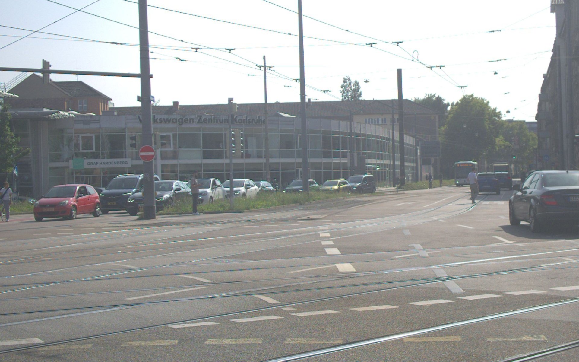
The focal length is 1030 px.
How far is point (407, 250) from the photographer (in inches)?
782

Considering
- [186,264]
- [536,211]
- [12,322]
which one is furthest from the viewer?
[536,211]

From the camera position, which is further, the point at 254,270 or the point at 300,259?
the point at 300,259

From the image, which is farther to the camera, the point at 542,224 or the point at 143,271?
the point at 542,224

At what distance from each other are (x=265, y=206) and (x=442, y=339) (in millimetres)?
36928

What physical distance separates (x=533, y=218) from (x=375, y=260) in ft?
26.9

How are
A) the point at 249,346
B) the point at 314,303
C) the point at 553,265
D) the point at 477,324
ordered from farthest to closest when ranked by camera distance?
the point at 553,265
the point at 314,303
the point at 477,324
the point at 249,346

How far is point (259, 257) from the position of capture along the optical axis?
19.3m

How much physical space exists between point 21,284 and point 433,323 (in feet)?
23.6

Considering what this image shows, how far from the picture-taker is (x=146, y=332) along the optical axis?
10116mm

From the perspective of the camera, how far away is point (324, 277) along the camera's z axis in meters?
15.1

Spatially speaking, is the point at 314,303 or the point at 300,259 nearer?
the point at 314,303

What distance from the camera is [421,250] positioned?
65.1ft

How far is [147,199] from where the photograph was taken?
44519mm

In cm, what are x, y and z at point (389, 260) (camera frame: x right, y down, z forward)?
(176, 142, 1785)

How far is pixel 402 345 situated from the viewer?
352 inches

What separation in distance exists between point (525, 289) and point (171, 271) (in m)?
6.07

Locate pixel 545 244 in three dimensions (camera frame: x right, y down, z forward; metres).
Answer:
(5.13, 1.34, 20.57)

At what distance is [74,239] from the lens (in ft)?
88.7

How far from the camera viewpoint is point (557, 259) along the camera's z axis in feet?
56.8

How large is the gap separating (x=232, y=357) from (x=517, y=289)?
18.1 ft

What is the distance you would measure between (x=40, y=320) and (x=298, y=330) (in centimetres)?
294

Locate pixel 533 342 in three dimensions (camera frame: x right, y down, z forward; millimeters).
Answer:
(2088, 1396, 8779)
